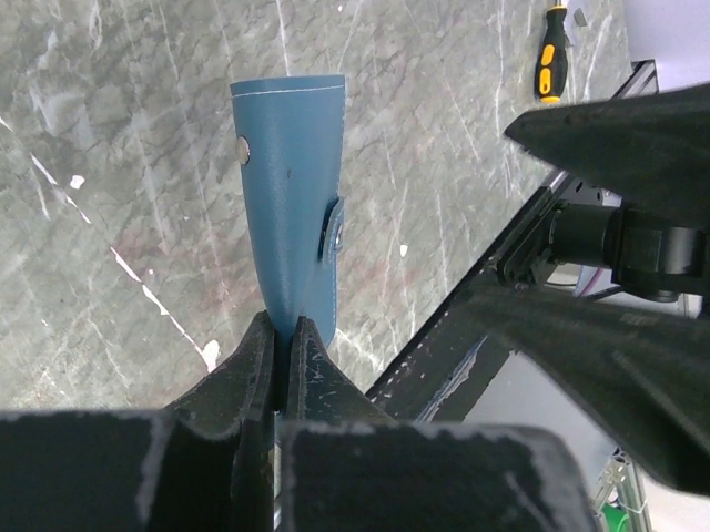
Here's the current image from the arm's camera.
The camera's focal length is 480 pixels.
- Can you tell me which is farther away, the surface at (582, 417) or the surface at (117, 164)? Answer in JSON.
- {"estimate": "surface at (582, 417)"}
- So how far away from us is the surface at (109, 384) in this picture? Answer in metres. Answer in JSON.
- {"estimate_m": 0.254}
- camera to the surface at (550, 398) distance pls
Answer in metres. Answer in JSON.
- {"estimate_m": 0.609}
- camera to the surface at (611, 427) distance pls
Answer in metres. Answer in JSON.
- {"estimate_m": 0.134}
